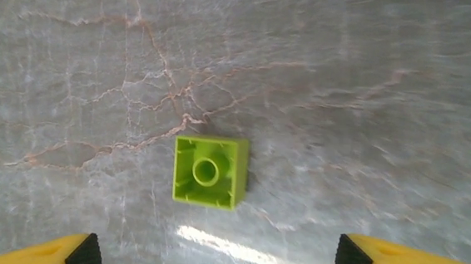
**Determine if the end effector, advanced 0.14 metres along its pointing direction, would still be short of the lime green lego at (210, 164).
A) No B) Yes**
A

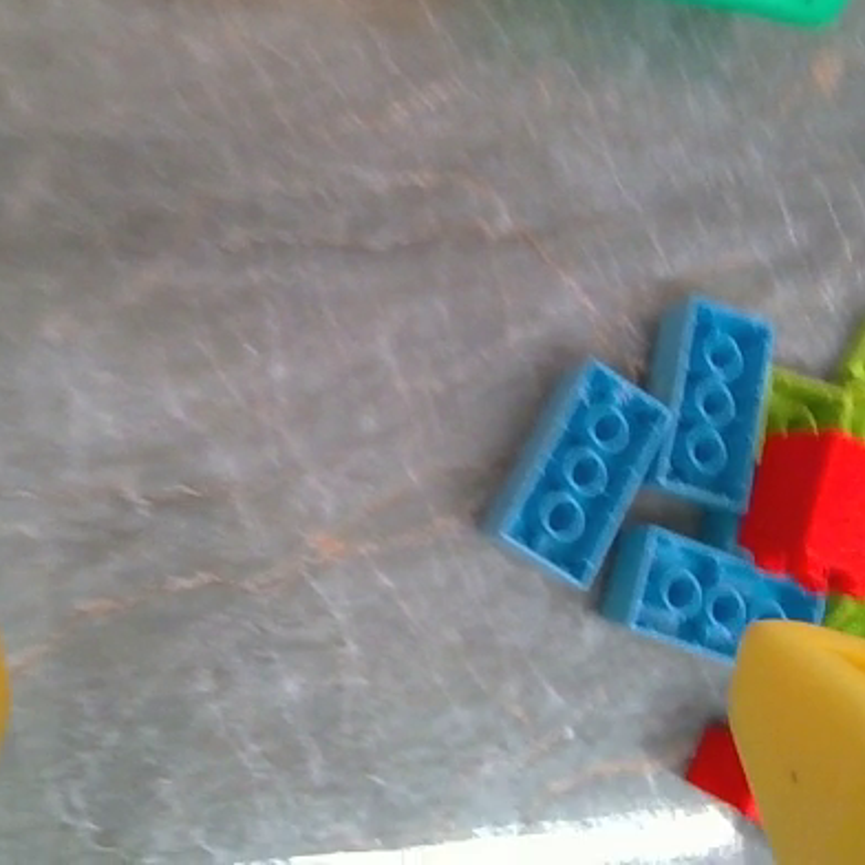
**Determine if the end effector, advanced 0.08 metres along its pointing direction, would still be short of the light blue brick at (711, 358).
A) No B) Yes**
B

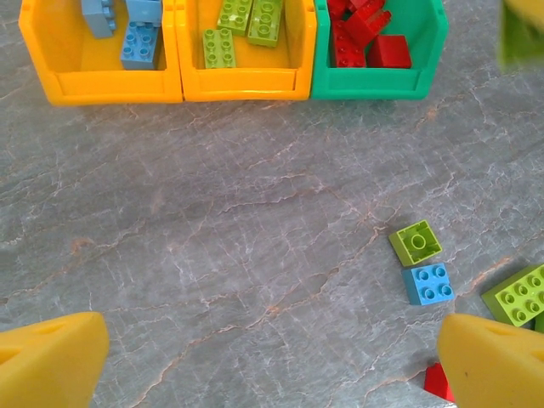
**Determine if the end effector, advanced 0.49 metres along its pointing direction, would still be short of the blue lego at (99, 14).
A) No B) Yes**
A

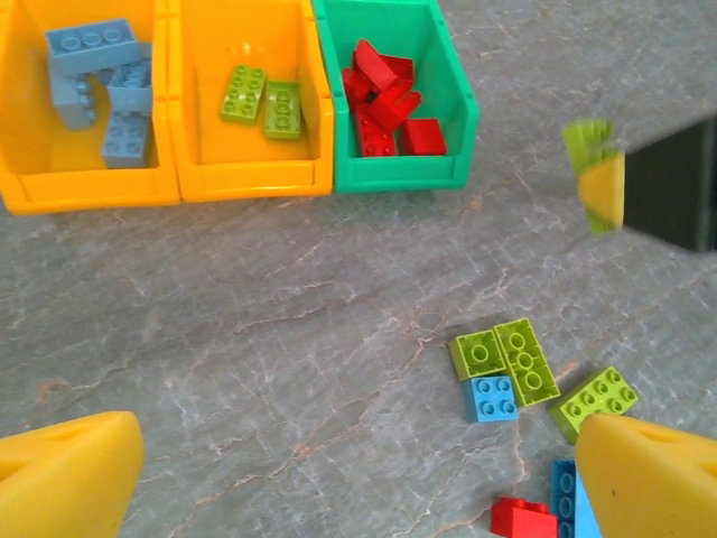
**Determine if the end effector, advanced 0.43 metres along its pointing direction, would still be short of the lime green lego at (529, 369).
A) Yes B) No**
B

